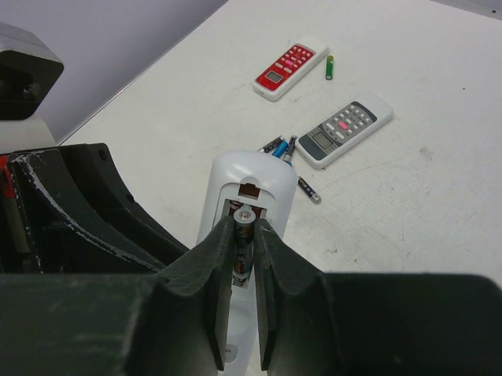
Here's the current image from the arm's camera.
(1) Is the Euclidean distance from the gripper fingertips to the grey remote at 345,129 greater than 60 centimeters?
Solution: no
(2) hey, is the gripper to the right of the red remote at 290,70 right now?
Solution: no
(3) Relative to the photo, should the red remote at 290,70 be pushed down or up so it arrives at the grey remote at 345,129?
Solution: down
